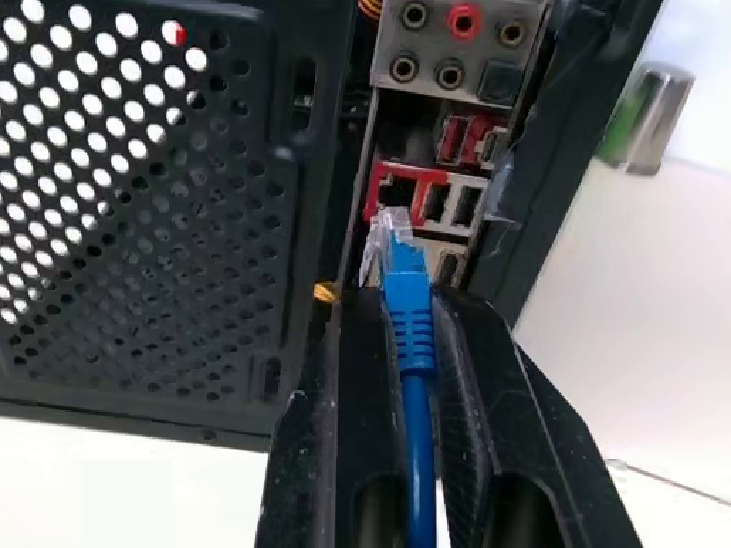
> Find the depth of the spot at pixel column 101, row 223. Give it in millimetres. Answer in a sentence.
Looking through the camera, the spot at pixel column 101, row 223 is about 161 mm away.
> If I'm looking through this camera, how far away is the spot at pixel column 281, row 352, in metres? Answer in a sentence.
Seen from the camera, the spot at pixel column 281, row 352 lies at a depth of 0.191 m.
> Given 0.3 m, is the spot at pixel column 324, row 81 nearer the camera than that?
Yes
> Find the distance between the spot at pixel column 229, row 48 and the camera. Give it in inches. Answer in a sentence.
Measured from the camera, the spot at pixel column 229, row 48 is 5.2 in away.
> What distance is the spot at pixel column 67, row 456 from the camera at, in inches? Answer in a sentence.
The spot at pixel column 67, row 456 is at a depth of 8.1 in.
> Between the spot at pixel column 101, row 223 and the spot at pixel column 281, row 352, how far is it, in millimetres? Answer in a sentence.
The distance of the spot at pixel column 281, row 352 from the spot at pixel column 101, row 223 is about 71 mm.
